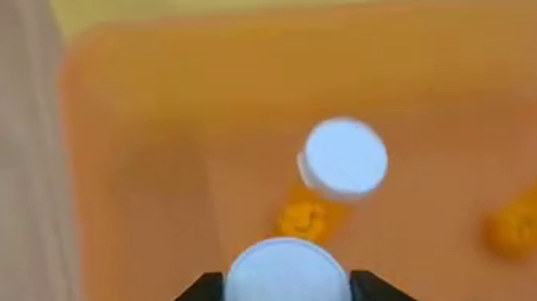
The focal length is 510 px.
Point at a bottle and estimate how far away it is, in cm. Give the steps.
Position in the image: (342, 156)
Endpoints: (299, 172), (370, 194)
Size in pixels = √((370 - 299)² + (194 - 172)²) = 74 px
Real size ≈ 2.3 cm
Distance = focal length · real size / size in pixels = 510 · 2.3 / 74 = 15.9 cm
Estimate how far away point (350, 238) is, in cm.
21.8
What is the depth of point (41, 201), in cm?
20.8
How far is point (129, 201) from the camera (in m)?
0.21
